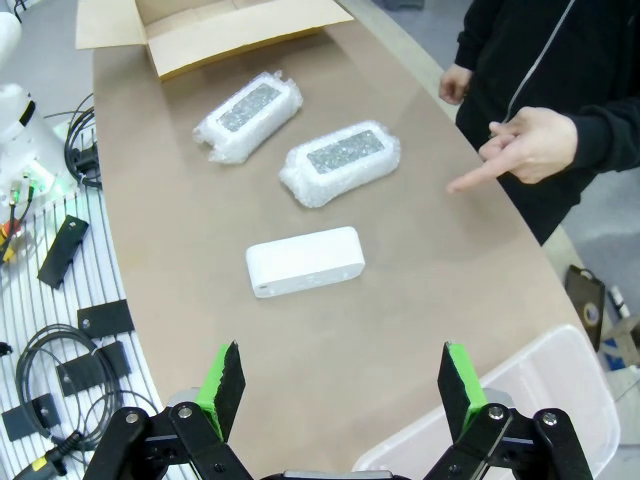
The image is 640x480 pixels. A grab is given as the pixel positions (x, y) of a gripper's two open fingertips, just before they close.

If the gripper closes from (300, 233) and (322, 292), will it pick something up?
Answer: Yes

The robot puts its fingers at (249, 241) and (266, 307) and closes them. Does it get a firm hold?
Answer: No

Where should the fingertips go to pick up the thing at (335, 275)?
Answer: [[299, 232], [313, 296]]

